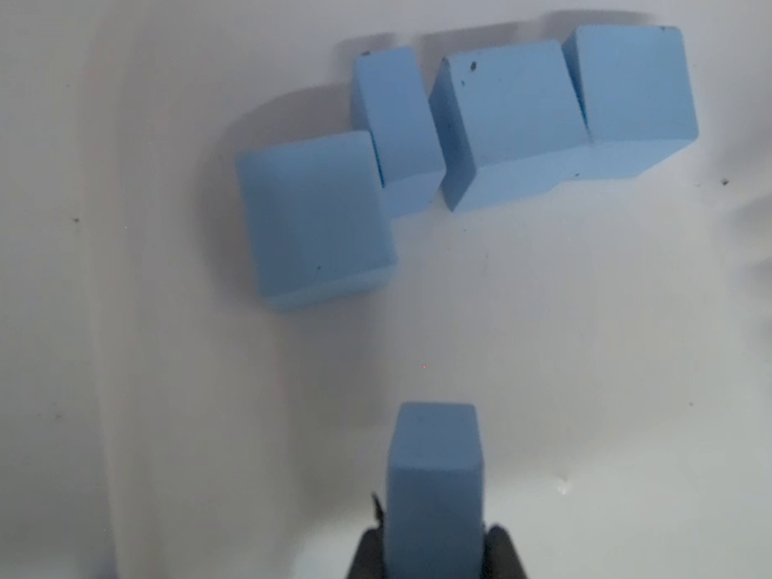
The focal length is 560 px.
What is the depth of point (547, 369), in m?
0.150
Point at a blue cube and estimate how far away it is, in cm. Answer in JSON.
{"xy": [320, 238], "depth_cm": 11.8}
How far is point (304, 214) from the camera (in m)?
0.118
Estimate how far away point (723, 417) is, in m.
0.155
